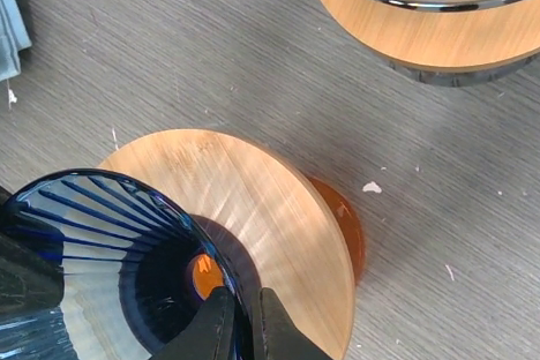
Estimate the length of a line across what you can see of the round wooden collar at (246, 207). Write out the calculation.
True size: about 8.9 cm
Endpoints: (156, 133), (353, 296)
Size in the image = sqrt((353 - 156)^2 + (296 - 133)^2) = 256 px
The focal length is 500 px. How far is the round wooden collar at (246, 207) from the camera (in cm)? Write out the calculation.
Distance = focal length * true size / size in the image = 500 * 8.9 / 256 = 17.4 cm
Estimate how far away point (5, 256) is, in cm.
13.8
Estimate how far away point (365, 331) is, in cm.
30.5
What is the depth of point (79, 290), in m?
0.173
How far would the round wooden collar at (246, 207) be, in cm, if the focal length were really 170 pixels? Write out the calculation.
Distance = focal length * true size / size in the image = 170 * 8.9 / 256 = 5.9 cm
